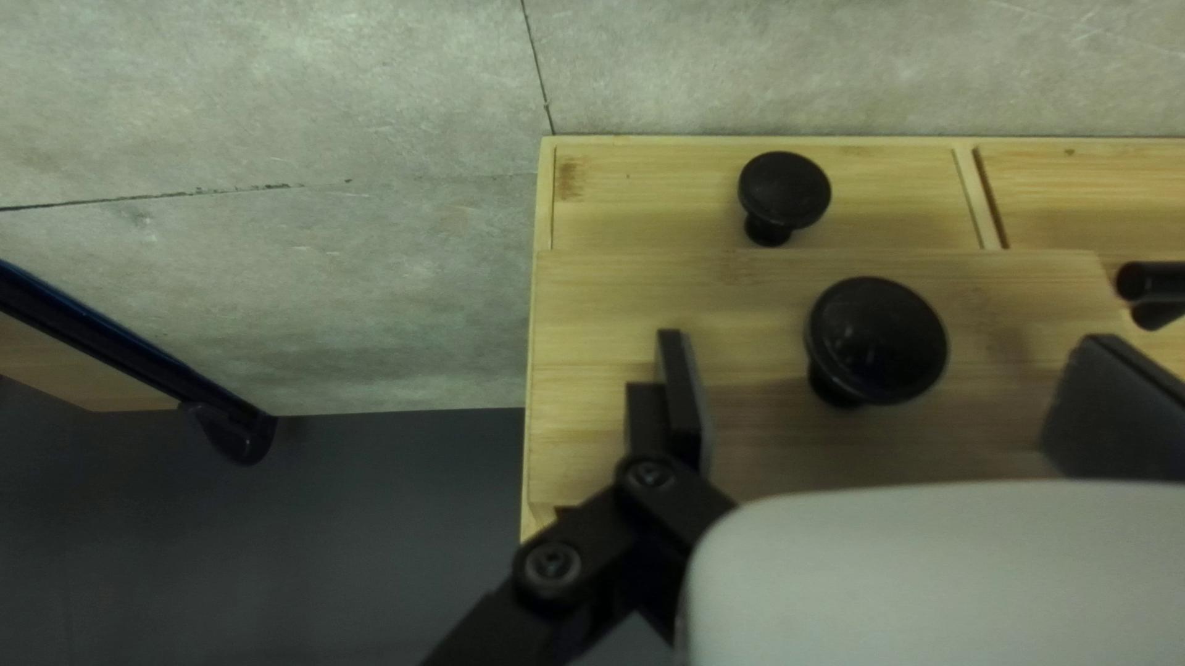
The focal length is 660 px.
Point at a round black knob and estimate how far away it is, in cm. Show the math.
Location: (784, 188)
Endpoints: (747, 215), (819, 167)
Span in the image = √((819 - 747)² + (215 - 167)²) = 87 px
True span ≈ 2.9 cm
Depth = focal length · true span / span in the image = 660 · 2.9 / 87 = 22.0 cm
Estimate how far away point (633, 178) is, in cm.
25.2
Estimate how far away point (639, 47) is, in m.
0.226
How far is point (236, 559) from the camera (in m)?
0.575
